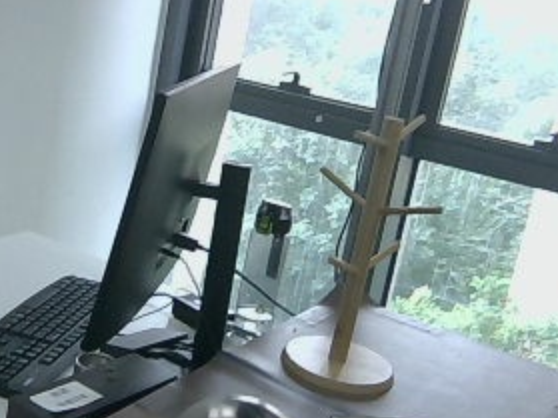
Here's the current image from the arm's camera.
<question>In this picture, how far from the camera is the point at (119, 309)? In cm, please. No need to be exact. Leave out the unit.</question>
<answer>109</answer>
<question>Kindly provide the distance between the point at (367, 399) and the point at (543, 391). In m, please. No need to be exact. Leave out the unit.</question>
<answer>0.28</answer>
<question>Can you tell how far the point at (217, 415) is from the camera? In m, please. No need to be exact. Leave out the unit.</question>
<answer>0.15</answer>
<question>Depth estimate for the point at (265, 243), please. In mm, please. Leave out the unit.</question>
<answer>1518</answer>
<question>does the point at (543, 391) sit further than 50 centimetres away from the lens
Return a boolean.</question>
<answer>true</answer>
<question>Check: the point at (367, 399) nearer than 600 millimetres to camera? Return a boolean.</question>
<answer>false</answer>
